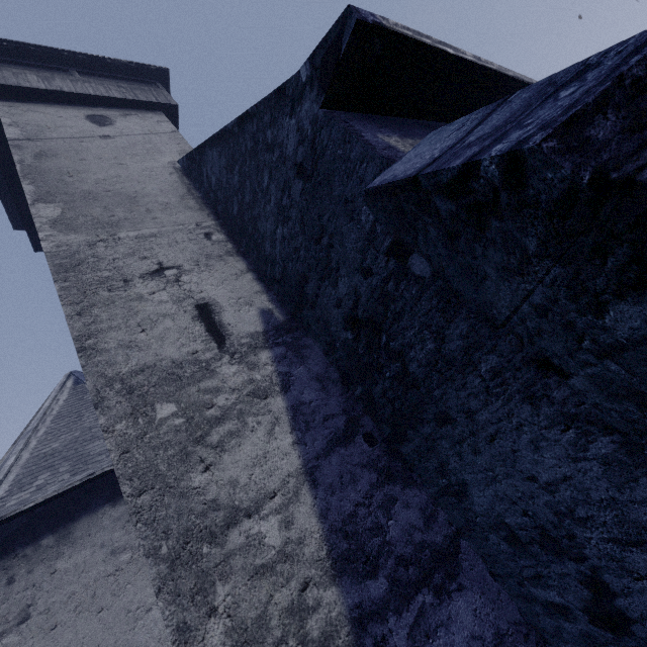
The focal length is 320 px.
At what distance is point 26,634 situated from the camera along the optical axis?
469 centimetres

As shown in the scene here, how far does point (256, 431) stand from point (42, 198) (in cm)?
473

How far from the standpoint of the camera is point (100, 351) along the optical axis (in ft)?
11.3

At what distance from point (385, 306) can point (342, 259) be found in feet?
2.32

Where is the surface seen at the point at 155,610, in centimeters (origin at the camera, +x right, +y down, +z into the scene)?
(-271, 461, 521)

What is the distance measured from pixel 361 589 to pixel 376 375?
185 cm

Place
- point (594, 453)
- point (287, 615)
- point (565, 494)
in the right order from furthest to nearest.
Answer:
point (287, 615) → point (565, 494) → point (594, 453)

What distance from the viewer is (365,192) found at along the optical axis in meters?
2.61

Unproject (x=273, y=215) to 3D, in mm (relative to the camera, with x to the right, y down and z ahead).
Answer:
(-647, -1391, 4180)

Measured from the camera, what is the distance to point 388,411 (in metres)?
3.51

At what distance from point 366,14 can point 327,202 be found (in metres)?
1.44

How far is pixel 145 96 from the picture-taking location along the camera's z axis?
25.6 ft

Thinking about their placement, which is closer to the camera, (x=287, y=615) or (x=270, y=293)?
(x=287, y=615)

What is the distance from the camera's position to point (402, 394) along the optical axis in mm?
3250

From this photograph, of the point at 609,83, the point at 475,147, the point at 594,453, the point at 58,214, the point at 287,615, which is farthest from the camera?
the point at 58,214

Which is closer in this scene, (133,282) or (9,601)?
(133,282)

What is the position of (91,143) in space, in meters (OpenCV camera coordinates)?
(-4.38, -3.41, 6.11)

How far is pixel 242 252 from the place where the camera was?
5168 millimetres

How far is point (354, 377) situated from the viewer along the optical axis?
3820mm

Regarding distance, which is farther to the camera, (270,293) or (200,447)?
(270,293)

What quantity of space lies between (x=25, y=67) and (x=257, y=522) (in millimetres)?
10317

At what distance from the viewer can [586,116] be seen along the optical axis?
997 mm

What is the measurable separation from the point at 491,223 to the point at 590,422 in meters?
1.47
